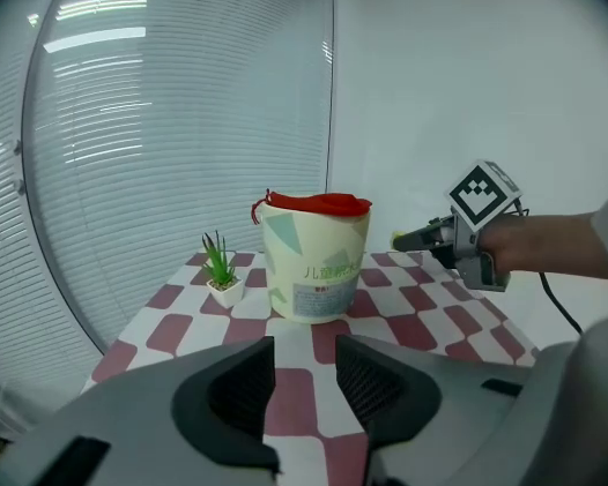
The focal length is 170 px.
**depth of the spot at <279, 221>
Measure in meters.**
The depth is 0.226 meters.

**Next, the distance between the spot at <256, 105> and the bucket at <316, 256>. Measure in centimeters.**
About 61.1 centimeters, straight-line.

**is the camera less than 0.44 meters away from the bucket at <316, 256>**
Yes

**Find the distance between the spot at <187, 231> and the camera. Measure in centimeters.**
About 51.5 centimeters.

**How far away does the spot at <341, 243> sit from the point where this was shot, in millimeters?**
Approximately 222 millimeters.

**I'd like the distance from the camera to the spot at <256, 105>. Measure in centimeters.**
I'd say 51.8 centimeters.

